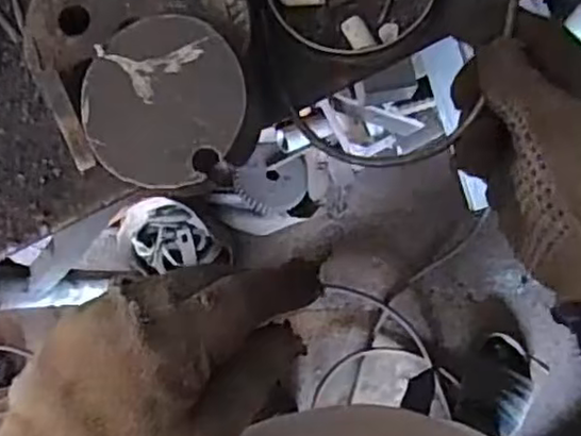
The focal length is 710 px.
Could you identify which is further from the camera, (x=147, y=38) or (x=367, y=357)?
(x=367, y=357)

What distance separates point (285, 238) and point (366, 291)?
0.167m

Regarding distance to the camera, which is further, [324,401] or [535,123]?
[324,401]

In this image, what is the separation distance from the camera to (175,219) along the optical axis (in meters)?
1.183

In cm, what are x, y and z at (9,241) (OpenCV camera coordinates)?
(-14.7, 1.2, 37.9)

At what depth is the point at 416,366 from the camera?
1210 millimetres

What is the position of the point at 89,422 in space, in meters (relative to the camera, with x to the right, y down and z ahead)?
(-0.074, 0.075, 0.268)

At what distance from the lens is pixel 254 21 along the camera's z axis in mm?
369

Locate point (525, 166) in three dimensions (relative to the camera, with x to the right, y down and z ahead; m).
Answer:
(0.103, -0.023, 0.309)

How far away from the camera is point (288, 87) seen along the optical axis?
369 mm

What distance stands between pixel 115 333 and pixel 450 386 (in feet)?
3.376

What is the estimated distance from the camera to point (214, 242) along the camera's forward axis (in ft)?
3.919

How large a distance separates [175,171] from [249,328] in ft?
0.238

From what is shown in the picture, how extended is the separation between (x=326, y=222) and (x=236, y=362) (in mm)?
944

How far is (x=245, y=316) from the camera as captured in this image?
29.9cm

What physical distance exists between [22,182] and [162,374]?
0.168m

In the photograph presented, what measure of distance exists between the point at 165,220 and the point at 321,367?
0.366 metres

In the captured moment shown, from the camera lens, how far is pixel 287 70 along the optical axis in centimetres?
37.0

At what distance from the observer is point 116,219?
1125mm

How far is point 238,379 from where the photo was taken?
0.982 feet

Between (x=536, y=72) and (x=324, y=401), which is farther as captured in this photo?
(x=324, y=401)
